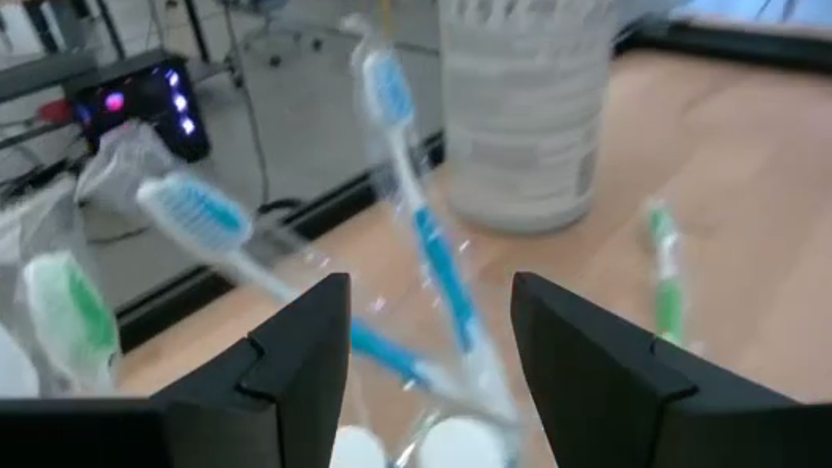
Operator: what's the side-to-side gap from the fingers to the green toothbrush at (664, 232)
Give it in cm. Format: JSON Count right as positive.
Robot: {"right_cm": 17.0}
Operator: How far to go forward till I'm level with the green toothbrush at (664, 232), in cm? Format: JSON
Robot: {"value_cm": 20.4}
